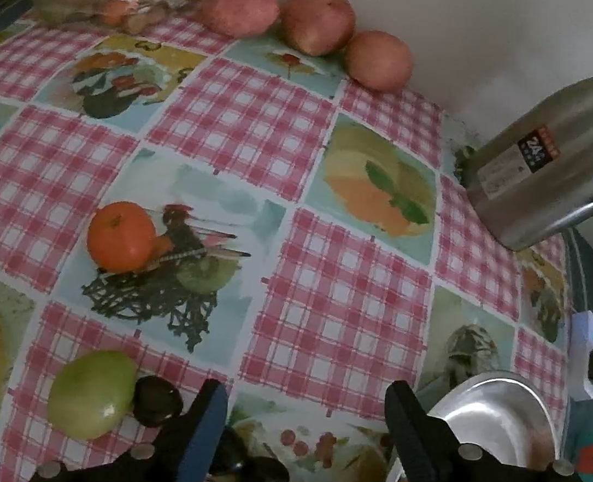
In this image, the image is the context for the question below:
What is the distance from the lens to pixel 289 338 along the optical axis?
197 mm

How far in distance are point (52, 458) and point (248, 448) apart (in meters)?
0.12

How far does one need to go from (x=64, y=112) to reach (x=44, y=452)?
237mm

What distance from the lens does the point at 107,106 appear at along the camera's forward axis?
0.22 metres

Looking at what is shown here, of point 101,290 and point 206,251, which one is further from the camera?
point 206,251

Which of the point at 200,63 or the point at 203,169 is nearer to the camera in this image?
the point at 203,169

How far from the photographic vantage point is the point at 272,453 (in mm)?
164

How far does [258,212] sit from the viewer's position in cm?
22.5

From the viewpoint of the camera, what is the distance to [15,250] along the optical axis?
0.16 metres

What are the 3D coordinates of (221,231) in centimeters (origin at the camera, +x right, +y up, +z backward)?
(-4.8, 0.7, -21.1)

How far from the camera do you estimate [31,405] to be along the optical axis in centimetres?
12.7

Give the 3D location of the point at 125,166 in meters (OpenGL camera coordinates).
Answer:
(-0.116, 0.054, -0.205)

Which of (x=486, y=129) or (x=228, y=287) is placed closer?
(x=228, y=287)

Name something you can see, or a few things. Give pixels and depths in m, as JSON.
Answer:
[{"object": "green fruit", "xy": [92, 394], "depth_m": 0.119}, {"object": "table", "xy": [324, 295], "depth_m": 0.216}, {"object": "steel kettle", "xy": [570, 158], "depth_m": 0.218}]

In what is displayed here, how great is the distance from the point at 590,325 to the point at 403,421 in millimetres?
415

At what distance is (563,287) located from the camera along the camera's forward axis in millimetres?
343

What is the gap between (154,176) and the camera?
21.0 centimetres

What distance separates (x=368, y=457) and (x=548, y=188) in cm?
27.9
